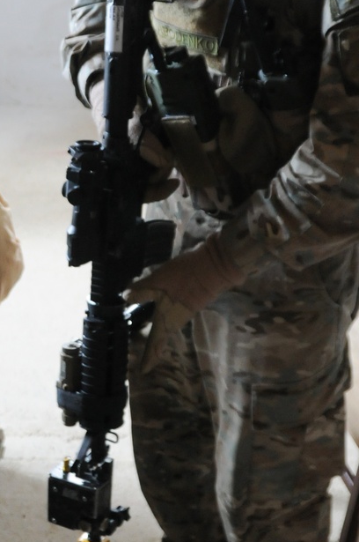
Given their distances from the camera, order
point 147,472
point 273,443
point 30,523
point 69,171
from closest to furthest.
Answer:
1. point 69,171
2. point 273,443
3. point 147,472
4. point 30,523

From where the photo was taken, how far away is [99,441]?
131 centimetres

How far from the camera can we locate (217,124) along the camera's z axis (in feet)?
4.26

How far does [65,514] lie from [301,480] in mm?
415

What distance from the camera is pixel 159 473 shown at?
179 centimetres

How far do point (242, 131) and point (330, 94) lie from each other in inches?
6.4

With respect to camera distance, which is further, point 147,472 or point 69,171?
point 147,472

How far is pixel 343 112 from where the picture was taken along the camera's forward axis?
117 centimetres

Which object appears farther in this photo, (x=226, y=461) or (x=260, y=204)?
(x=226, y=461)

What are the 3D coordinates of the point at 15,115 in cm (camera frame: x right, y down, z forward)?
(-77, -73, 447)

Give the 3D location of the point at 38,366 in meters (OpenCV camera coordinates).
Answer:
(-0.40, 0.27, 2.70)

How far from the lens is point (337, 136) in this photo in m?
1.18

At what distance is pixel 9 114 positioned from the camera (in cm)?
449

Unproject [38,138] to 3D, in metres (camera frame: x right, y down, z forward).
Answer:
(-0.62, -0.58, 4.21)

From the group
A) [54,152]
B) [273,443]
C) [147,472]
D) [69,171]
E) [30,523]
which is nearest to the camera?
[69,171]

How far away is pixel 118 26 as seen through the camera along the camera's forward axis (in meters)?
1.18

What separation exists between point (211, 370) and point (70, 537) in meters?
0.75

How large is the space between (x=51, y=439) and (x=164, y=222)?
1240mm

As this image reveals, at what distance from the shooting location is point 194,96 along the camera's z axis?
4.13ft

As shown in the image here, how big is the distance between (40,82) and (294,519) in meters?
3.38

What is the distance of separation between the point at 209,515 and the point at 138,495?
1.44ft

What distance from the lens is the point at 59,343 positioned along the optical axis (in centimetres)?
281

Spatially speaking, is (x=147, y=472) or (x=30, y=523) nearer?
(x=147, y=472)
